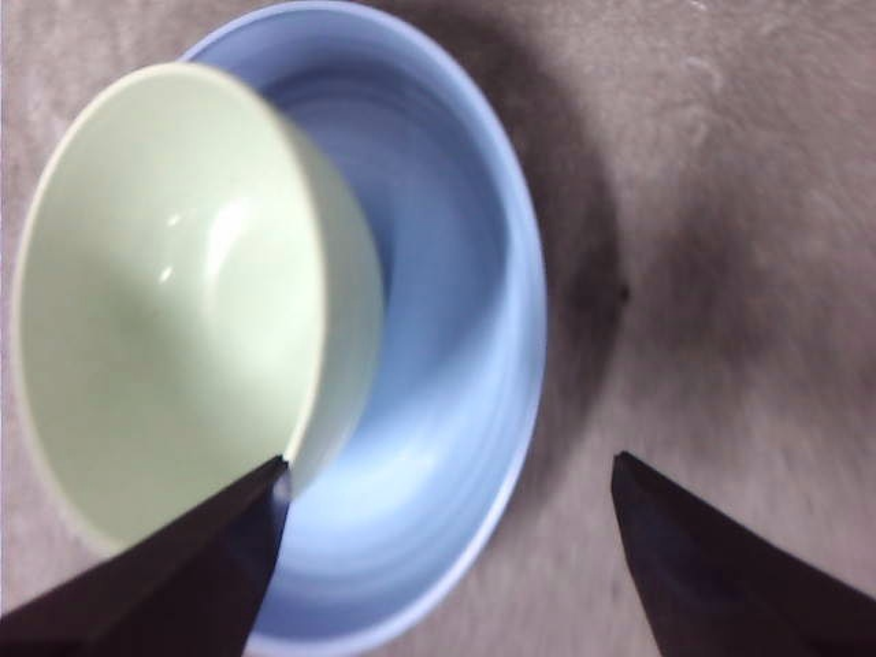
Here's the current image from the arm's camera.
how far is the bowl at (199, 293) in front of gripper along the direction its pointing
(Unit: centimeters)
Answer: 11.6
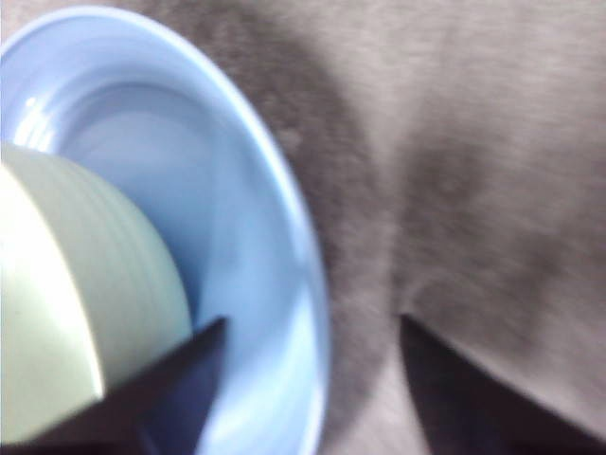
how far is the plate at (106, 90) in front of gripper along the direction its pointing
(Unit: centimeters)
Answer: 6.6
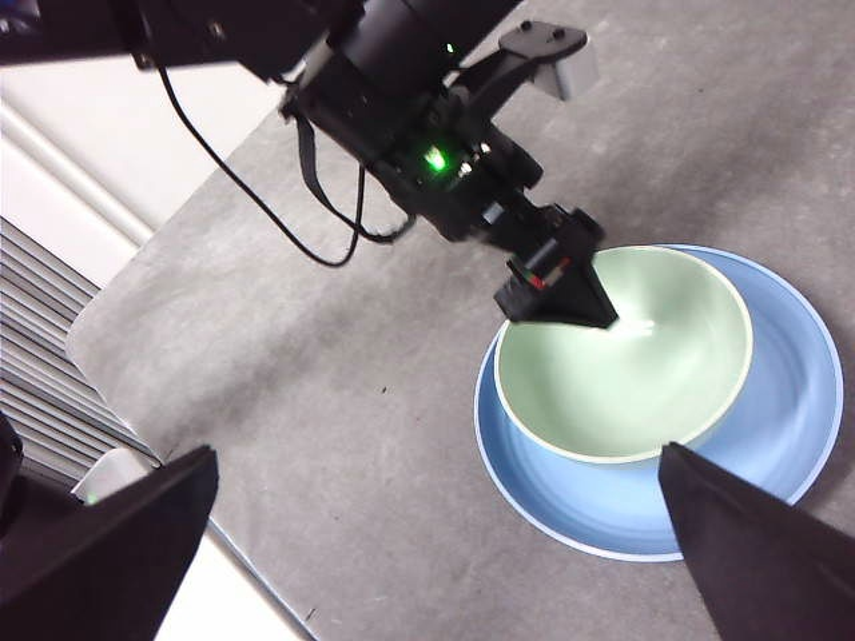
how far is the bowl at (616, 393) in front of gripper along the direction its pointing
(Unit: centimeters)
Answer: 22.0
